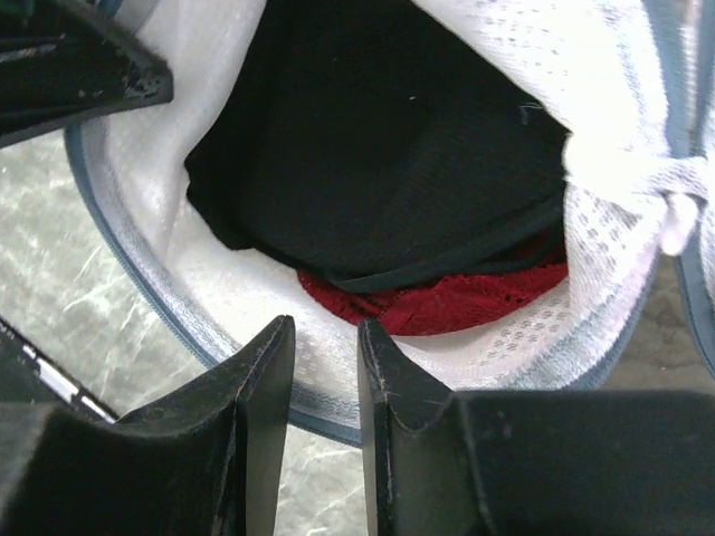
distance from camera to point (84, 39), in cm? About 14.0 cm from the camera.
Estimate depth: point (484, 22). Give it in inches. 4.6 in.
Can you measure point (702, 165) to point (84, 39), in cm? About 16.6 cm.
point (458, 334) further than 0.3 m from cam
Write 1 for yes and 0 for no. 0
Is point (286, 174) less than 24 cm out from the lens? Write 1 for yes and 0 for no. 1
